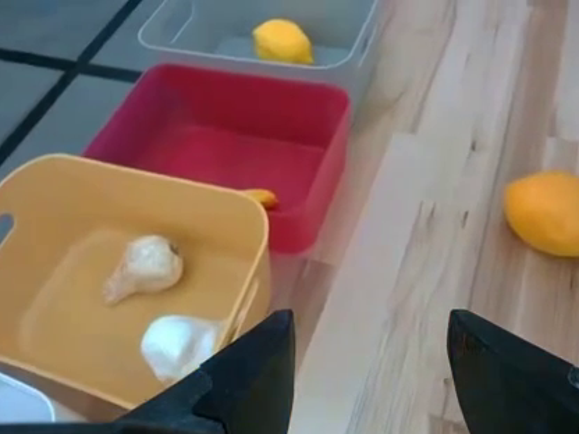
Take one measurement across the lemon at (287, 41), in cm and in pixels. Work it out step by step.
Physical size ≈ 5.5 cm
Opposite edges: (254, 41), (311, 41)
Size in the image = 311 − 254 = 57 px
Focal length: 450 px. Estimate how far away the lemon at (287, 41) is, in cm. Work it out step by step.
Depth = focal length × physical size ÷ size in the image = 450 × 5.5 ÷ 57 = 43.4 cm
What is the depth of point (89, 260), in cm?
36.7
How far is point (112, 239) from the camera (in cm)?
37.3
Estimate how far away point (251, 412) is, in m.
0.07
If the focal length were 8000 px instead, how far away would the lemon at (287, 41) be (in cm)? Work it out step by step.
Depth = focal length × physical size ÷ size in the image = 8000 × 5.5 ÷ 57 = 771.9 cm
